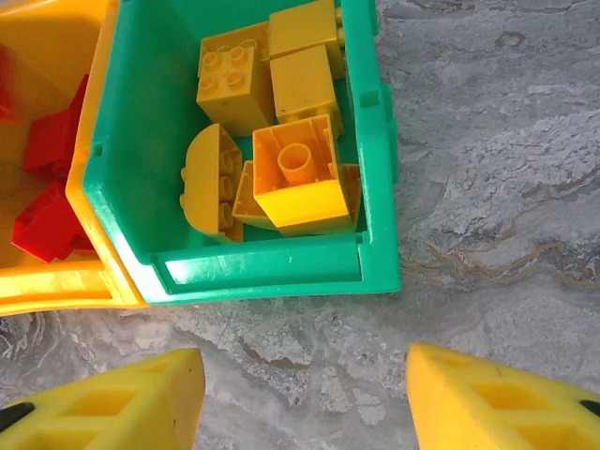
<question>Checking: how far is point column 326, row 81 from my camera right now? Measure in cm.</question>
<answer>18.6 cm</answer>
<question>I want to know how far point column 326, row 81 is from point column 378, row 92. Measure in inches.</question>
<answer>2.7 in</answer>
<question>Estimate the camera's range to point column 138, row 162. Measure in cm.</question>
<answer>16.5 cm</answer>
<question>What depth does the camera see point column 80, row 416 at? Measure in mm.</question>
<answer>60 mm</answer>
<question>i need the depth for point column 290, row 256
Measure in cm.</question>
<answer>15.3 cm</answer>
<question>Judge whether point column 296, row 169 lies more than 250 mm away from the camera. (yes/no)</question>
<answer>no</answer>
